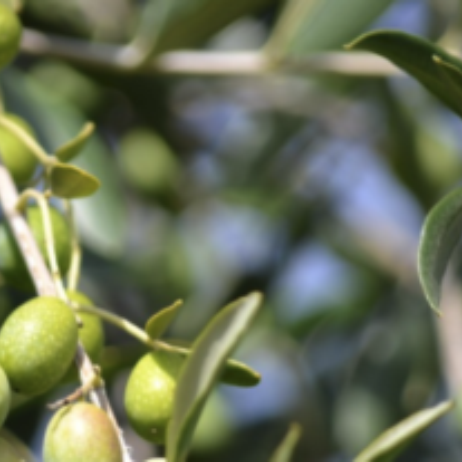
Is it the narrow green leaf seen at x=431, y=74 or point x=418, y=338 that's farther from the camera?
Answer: Point x=418, y=338.
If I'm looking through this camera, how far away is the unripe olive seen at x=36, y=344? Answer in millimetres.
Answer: 358 mm.
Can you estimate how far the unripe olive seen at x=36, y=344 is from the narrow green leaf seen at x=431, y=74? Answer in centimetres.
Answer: 10.2 cm.
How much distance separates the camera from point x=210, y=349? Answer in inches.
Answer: 13.6 in.
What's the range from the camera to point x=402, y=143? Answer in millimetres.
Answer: 698 mm.
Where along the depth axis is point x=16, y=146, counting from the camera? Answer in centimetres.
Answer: 44.2 cm.
